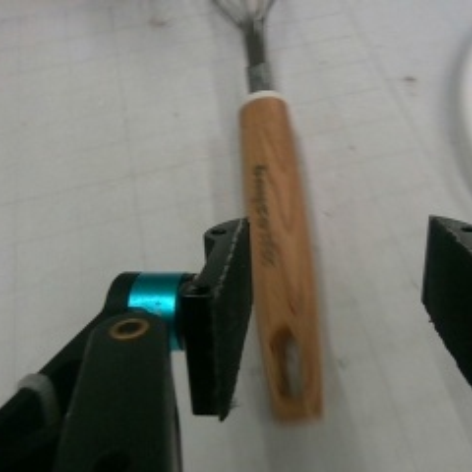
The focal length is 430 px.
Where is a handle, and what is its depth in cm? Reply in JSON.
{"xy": [276, 215], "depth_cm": 14.8}
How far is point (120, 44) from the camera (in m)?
0.223
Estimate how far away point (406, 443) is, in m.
0.132
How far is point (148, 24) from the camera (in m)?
0.231
